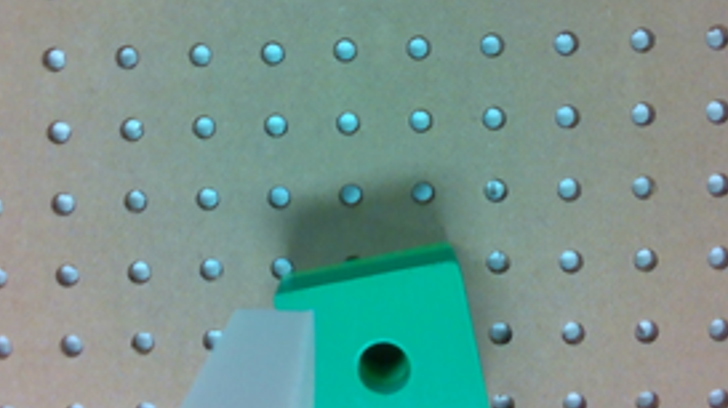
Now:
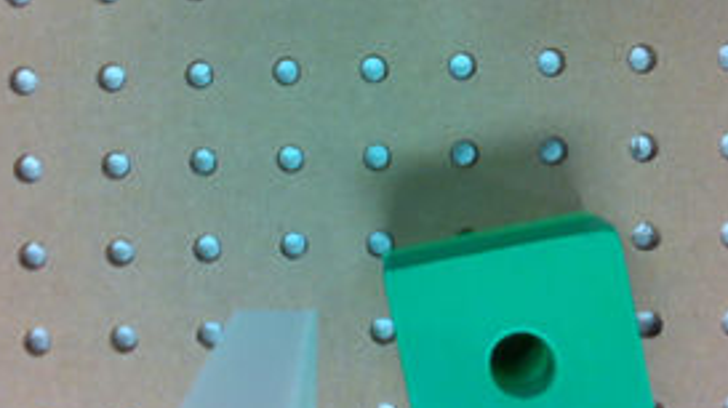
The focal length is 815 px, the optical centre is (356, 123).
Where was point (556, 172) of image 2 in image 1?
[425, 210]
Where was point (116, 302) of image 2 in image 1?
[65, 316]
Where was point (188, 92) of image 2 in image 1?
[122, 144]
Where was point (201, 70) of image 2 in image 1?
[133, 126]
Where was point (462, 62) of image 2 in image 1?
[349, 120]
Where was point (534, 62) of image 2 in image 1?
[407, 121]
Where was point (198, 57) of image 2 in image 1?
[131, 115]
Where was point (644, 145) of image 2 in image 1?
[497, 188]
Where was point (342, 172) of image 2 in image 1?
[250, 209]
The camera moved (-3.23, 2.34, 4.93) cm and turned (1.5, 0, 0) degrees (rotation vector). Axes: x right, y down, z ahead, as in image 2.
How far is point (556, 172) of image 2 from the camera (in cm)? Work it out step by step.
In image 1: (425, 210)
Lens distortion: small
Corrected for the turn = (425, 210) rotated by (-1.5, 0, 0) degrees = (425, 232)
Shift in x = 425 - 556 = -131 px
Pixels from centre = 425 - 356 = 69 px
Depth = (focal length * move right - pixels from centre * move ahead) / shift = (815 * (-3.23) - 69 * 4.93) / (-131) = (-2632.45 - 340.17) / (-131) = -2972.62 / (-131) = 22.7 cm
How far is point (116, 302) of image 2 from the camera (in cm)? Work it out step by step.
In image 1: (65, 316)
Lens distortion: small
Corrected for the turn = (65, 316) rotated by (-1.5, 0, 0) degrees = (63, 339)
Shift in x = 63 - 116 = -53 px
Pixels from centre = 63 - 356 = -293 px
Depth = (focal length * move right - pixels from centre * move ahead) / shift = (815 * (-3.23) - (-293) * 4.93) / (-53) = (-2632.45 - (-1444.49)) / (-53) = -1187.96 / (-53) = 22.4 cm
